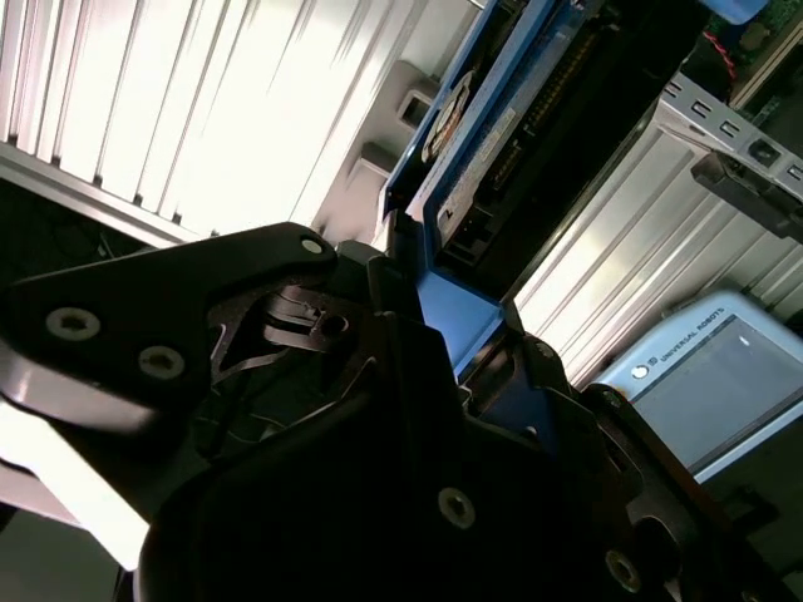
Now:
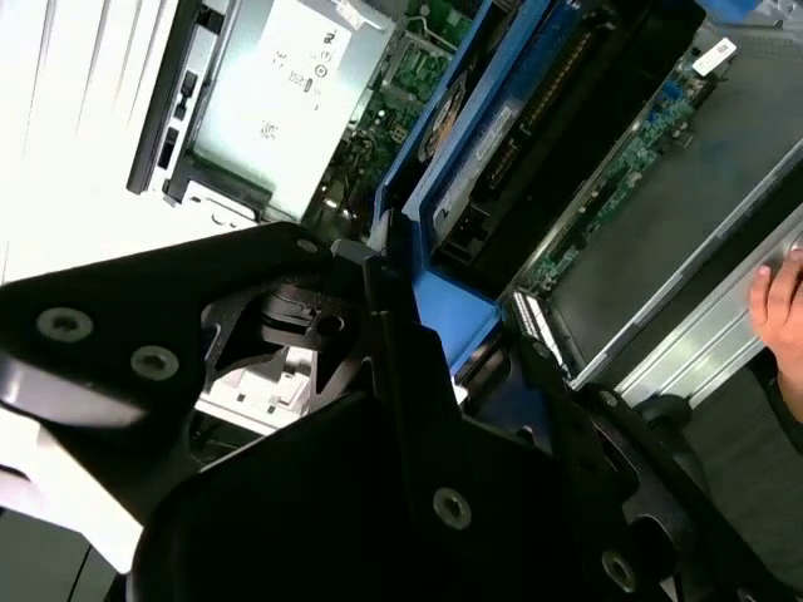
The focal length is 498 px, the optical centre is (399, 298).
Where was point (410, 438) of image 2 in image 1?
on the gripper
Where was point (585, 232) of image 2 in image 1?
[793, 75]
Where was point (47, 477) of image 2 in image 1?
on the gripper
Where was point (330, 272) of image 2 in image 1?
on the gripper
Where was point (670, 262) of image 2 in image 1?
out of view
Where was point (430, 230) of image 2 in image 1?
moved
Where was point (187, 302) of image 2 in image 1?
on the gripper
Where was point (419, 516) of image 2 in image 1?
on the gripper
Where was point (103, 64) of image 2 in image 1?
out of view
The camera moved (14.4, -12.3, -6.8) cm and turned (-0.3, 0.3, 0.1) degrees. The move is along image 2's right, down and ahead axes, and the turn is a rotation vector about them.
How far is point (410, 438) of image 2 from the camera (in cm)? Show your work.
Match in image 1: it moves with the camera, so can't triangulate
Estimated depth ~ 7.3 cm
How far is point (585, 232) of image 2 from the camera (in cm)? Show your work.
Match in image 1: (793, 75)
Lens distortion: small
Without the rotation = (793, 75) rotated by (0.3, -0.3, -0.1) degrees = (789, 72)
Parallax in x = 789 - 585 = 204 px
Pixels from centre = 789 - 399 = 390 px
Depth = (focal length * move right - pixels from centre * move ahead) / parallax = (498 * 14.4 - 390 * (-6.8)) / 204 = (7171.2 - (-2652)) / 204 = 9823.2 / 204 = 48.2 cm
